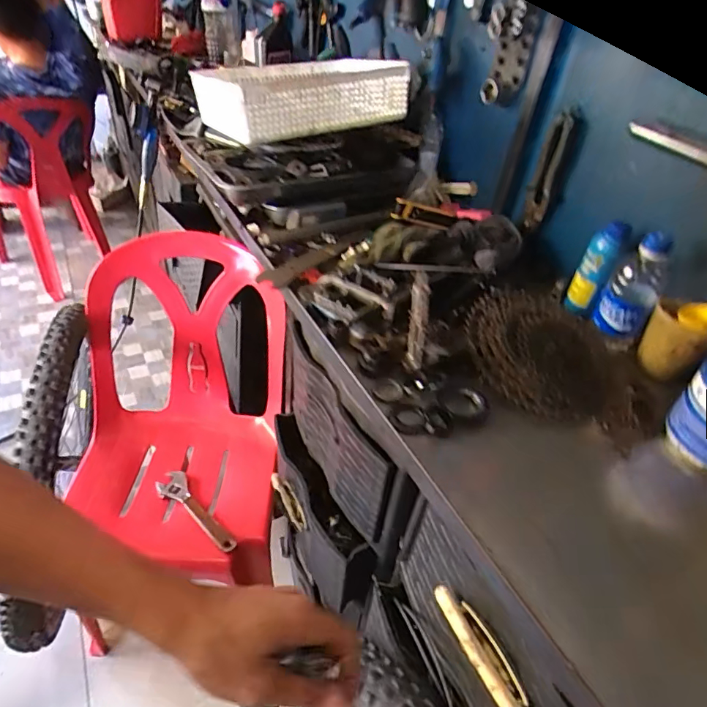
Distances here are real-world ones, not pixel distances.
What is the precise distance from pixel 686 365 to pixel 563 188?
1.028ft

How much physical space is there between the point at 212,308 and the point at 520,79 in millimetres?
704

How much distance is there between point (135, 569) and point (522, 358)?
0.46 meters

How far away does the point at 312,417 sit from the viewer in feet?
2.41

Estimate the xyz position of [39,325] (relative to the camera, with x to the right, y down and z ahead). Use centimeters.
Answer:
(-119.9, -10.8, 182.2)

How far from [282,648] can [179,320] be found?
808mm

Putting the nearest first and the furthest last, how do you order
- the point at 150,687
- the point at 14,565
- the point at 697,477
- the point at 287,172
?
the point at 14,565, the point at 697,477, the point at 287,172, the point at 150,687

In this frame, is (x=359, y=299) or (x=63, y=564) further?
(x=359, y=299)

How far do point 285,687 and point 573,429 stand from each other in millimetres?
419

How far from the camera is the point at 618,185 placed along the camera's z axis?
0.64 meters

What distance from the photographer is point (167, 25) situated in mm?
1960

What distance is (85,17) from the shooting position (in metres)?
2.09

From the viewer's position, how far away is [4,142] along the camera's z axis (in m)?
1.65

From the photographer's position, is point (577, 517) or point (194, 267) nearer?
point (577, 517)

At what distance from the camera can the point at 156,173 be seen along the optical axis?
54.79 inches

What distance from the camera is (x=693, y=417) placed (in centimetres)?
51.3

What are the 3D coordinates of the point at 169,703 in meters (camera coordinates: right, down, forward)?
(-0.375, 0.714, 0.974)

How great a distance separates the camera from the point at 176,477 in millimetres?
950

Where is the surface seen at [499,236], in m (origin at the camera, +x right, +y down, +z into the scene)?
(0.236, -0.189, 0.773)

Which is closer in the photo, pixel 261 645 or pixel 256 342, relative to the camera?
pixel 261 645

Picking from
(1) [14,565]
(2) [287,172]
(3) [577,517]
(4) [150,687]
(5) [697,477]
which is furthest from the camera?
(4) [150,687]

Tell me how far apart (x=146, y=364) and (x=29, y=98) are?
2.971 feet

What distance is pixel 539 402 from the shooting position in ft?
1.88
